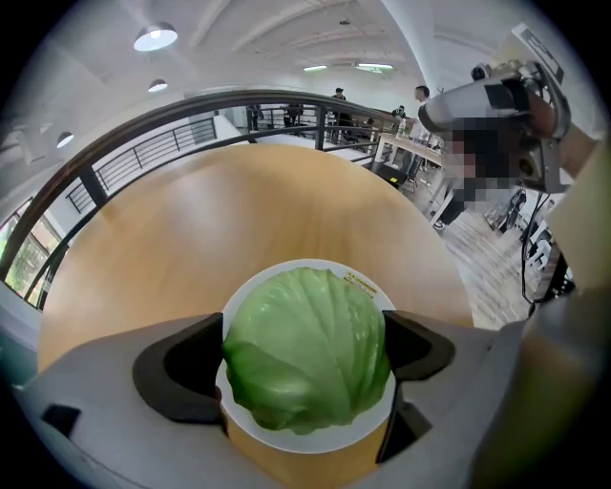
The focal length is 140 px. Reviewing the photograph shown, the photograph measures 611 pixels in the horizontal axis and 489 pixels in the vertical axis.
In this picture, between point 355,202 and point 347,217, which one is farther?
point 355,202

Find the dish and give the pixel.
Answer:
[265,274]

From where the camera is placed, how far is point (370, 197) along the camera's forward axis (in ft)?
0.80

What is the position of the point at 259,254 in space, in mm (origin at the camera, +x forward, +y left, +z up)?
(150, 49, -14)

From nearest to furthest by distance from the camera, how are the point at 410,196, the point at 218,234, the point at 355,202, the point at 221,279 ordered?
the point at 221,279 < the point at 218,234 < the point at 355,202 < the point at 410,196

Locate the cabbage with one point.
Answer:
(315,325)

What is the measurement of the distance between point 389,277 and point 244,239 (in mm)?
170

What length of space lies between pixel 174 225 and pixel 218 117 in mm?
6514

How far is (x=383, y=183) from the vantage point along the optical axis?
0.961 feet

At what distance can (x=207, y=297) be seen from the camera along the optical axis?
0.379ft

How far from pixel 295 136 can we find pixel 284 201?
537.8 centimetres

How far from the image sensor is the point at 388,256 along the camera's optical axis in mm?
159

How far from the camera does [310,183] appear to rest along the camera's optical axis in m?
0.26

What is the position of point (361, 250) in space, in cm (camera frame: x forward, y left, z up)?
(16.2, -6.6, -1.1)

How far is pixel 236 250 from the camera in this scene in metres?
0.15

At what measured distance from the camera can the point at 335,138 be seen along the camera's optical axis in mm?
3351

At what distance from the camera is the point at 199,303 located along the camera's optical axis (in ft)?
0.36

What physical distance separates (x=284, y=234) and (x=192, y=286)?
0.12 m

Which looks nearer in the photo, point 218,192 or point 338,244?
point 338,244
